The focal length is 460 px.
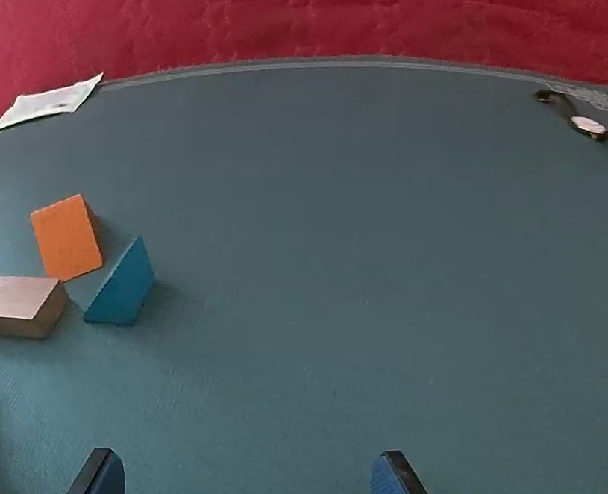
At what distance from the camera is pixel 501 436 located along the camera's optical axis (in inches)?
5.11

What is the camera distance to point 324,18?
488 mm

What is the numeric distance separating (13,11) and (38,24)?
0.170 ft

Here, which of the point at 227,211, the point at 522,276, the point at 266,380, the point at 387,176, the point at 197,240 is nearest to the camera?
the point at 266,380

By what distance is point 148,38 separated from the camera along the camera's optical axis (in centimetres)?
51.6

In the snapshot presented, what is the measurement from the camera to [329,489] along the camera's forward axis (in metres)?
0.120

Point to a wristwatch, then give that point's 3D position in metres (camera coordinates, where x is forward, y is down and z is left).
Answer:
(594, 128), at (0.319, -0.109, -0.242)

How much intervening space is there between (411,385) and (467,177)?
158mm

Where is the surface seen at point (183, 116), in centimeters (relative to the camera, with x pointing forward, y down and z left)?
(37.7, -11.6, 10.0)

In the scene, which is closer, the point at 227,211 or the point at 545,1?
the point at 227,211

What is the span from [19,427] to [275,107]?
307 mm

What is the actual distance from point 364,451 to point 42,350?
0.139 metres

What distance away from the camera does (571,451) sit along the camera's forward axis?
0.122 metres

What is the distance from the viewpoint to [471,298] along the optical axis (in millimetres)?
181

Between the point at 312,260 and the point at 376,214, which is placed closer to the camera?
the point at 312,260

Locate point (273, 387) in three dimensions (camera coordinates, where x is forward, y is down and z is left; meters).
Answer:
(0.151, 0.048, 0.010)

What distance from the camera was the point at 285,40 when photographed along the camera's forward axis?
0.507m

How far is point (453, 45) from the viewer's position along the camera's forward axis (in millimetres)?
480
